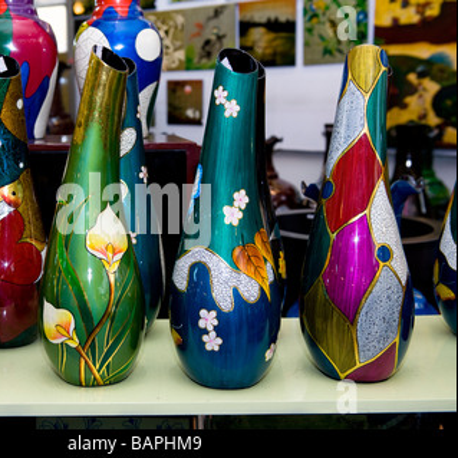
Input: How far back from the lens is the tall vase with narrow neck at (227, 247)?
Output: About 0.829 m.
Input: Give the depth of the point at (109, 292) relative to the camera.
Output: About 0.840 m.
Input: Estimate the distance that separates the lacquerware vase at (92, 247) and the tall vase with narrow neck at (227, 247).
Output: About 0.119 m.
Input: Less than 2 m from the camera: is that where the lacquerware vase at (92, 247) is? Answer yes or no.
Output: Yes.
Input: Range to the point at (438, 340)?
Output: About 0.969 m.
